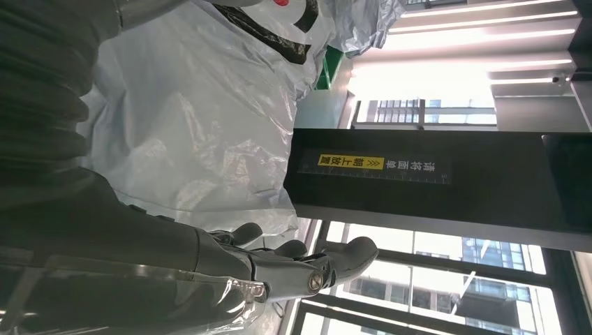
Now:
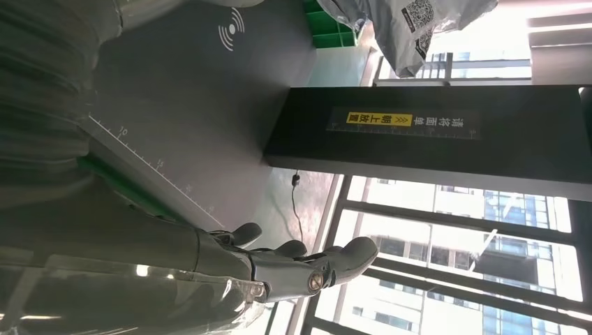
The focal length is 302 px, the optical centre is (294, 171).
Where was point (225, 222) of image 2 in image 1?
hidden
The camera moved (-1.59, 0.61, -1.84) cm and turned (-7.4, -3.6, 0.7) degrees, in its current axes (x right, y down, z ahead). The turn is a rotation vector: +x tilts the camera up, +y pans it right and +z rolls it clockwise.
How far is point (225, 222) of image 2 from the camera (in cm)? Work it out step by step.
In image 1: hidden, so can't triangulate
Depth by eye ≈ 40.2 cm
